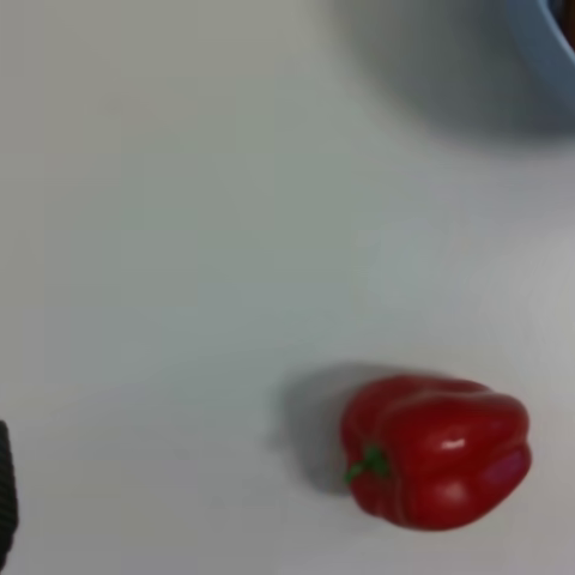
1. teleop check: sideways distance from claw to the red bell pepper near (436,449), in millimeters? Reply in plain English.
Roughly 64 mm right for the red bell pepper near (436,449).
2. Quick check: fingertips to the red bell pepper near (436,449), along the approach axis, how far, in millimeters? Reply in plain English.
I'd say 156 mm.
